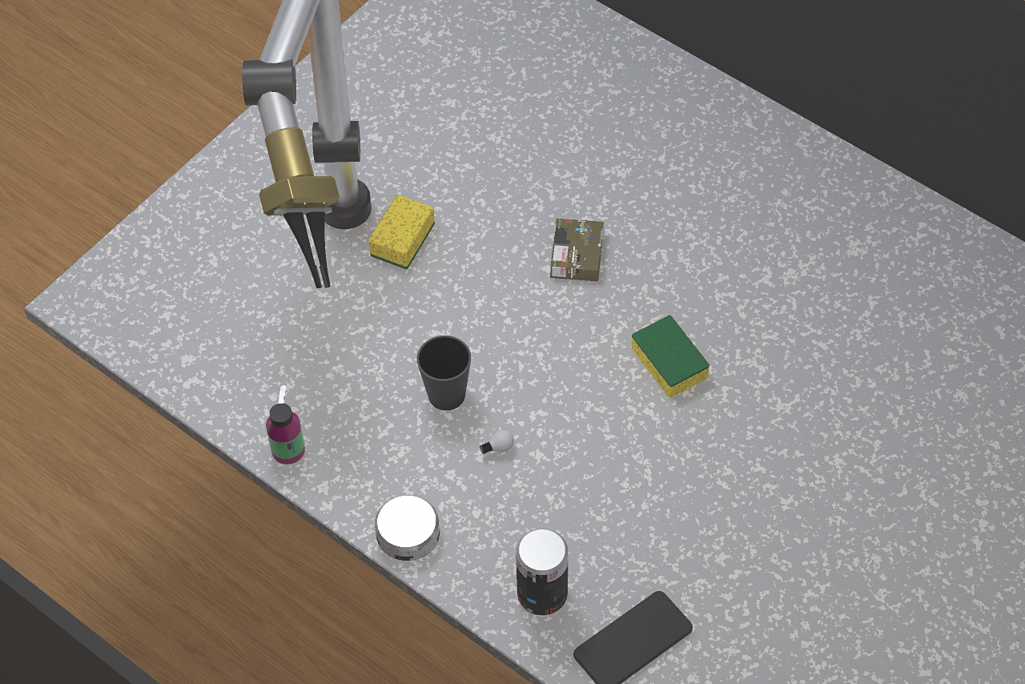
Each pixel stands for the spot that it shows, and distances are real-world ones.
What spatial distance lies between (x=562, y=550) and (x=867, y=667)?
42.1 centimetres

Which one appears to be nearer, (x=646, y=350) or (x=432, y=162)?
(x=646, y=350)

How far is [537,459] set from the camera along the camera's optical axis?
9.115 ft

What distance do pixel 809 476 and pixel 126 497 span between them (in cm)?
136.7

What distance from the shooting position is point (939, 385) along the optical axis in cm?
283.5

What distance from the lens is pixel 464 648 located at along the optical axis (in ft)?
11.206

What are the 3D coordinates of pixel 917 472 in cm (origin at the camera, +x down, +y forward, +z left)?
(17.7, 275.7, -54.8)

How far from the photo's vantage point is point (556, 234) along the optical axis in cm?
295.7

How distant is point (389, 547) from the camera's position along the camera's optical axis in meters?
2.671

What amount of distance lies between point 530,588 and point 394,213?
0.659 m

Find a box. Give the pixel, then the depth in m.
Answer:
[576, 250], 2.941 m

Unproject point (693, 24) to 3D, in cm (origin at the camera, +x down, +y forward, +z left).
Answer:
(-48.8, 313.0, -27.7)

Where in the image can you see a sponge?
[669,356]

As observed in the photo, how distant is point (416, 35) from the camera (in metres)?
3.215

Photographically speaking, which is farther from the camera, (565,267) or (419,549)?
(565,267)

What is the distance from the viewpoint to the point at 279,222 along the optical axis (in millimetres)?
3012

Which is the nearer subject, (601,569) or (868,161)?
(601,569)

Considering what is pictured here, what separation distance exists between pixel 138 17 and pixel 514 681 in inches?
66.54

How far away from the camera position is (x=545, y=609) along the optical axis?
2.627 metres
